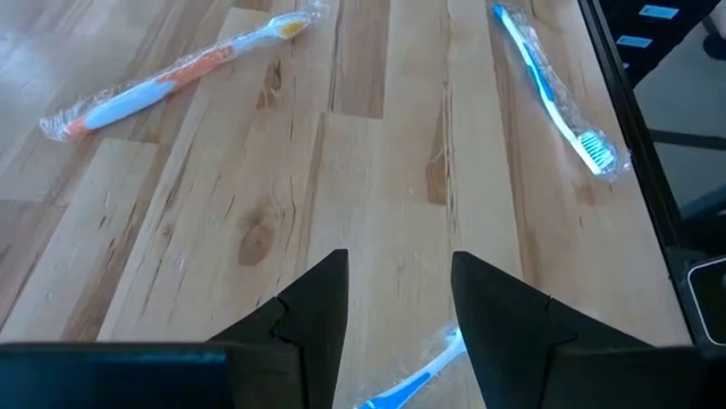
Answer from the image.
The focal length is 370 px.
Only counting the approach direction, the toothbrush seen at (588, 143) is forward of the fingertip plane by 15.2 centimetres.
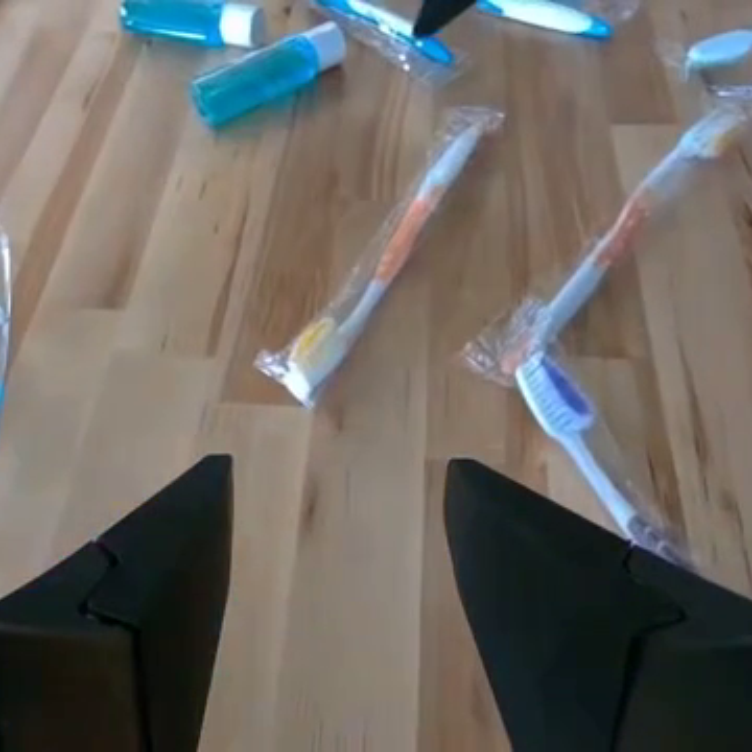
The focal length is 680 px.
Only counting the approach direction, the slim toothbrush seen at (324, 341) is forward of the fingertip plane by 16.4 centimetres.
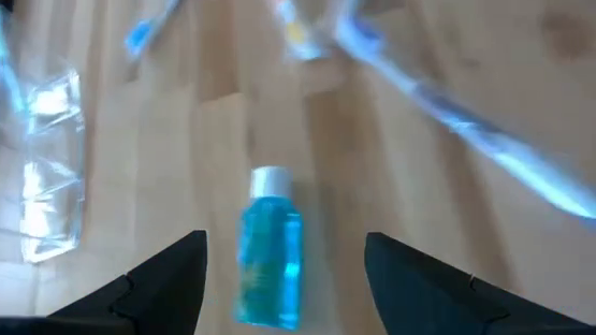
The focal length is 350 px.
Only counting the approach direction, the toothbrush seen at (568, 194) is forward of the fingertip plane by 5.8 centimetres.
